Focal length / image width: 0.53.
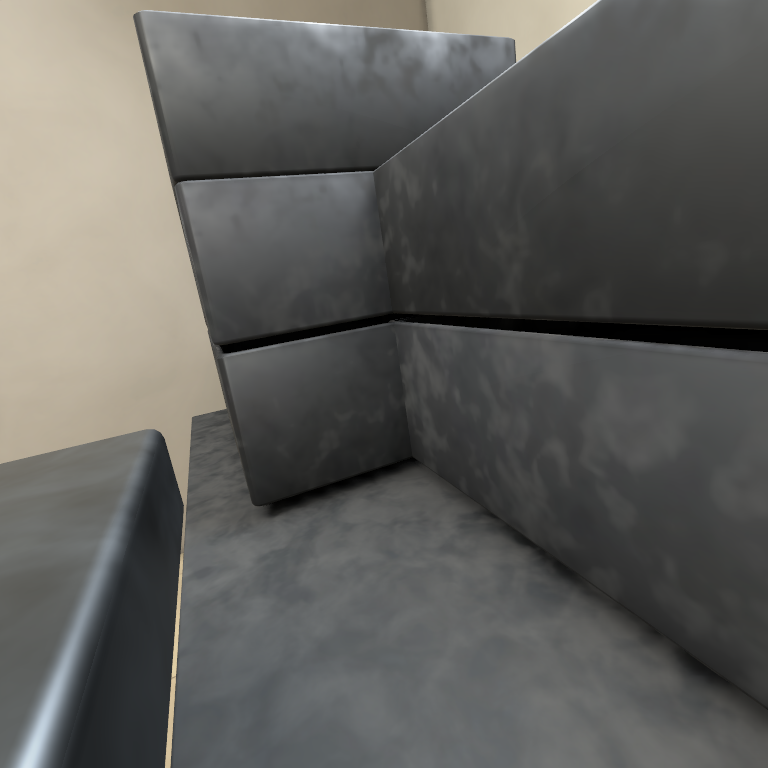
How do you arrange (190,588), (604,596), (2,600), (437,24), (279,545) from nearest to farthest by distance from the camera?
(2,600)
(604,596)
(190,588)
(279,545)
(437,24)

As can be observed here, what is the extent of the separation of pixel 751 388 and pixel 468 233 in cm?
21.9

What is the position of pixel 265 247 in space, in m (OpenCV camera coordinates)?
(-0.123, -0.142, 0.445)

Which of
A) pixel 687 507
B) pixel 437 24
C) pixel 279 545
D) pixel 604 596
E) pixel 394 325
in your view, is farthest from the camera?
pixel 437 24

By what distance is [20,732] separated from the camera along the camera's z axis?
0.235ft

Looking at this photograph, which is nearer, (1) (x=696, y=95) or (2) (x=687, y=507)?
(1) (x=696, y=95)

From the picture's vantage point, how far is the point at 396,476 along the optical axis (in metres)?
0.56

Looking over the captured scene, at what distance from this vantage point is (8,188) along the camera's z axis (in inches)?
43.04

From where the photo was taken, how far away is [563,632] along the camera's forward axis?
0.30 meters

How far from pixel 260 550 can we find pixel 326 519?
0.08m

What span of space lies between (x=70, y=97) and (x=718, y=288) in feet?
4.95

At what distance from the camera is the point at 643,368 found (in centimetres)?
22.9

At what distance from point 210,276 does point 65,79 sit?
3.780ft

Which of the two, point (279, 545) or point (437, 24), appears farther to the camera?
point (437, 24)

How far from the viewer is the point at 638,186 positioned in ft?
0.69

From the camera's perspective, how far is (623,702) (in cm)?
24.5

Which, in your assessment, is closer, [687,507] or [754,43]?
[754,43]

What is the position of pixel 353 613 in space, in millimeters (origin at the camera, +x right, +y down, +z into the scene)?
(-24, 183, 341)

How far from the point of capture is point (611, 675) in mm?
262

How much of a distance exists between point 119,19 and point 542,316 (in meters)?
1.47

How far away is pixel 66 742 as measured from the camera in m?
0.07

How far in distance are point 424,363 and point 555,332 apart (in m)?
0.28

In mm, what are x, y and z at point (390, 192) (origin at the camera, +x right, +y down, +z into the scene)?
(7, -201, 448)
